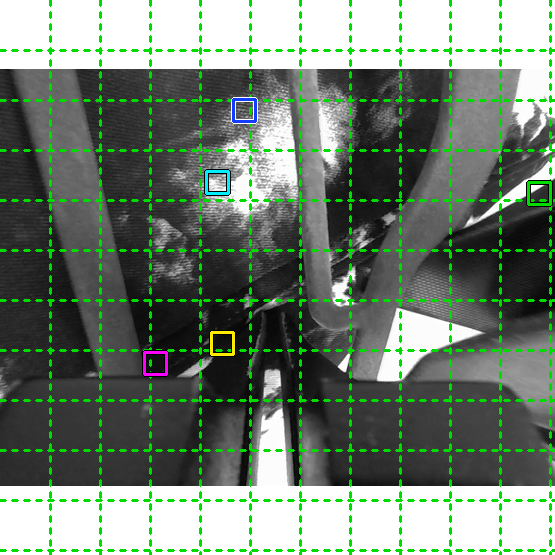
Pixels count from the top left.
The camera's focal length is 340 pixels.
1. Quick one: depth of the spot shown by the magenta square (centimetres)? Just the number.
12.2
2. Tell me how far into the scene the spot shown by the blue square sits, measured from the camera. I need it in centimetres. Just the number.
11.2
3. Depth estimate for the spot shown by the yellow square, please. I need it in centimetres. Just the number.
13.3
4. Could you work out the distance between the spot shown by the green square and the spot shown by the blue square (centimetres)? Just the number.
10.5
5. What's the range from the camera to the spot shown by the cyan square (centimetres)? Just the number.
11.4
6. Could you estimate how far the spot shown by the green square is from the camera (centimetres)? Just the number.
11.7
